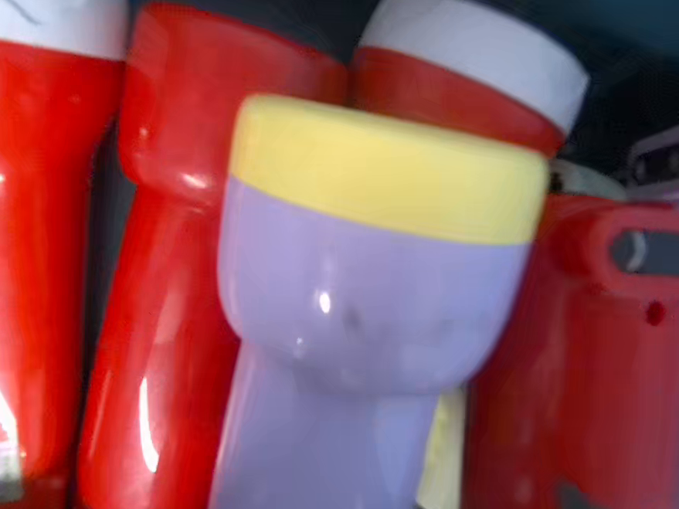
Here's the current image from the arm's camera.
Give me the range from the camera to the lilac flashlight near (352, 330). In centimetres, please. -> 7 cm
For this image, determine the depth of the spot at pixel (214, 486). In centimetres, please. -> 9 cm
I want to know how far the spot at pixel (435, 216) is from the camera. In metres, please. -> 0.07 m
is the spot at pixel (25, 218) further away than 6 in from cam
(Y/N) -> N
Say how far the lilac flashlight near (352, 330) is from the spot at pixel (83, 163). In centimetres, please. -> 7 cm
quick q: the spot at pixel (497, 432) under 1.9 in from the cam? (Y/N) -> N
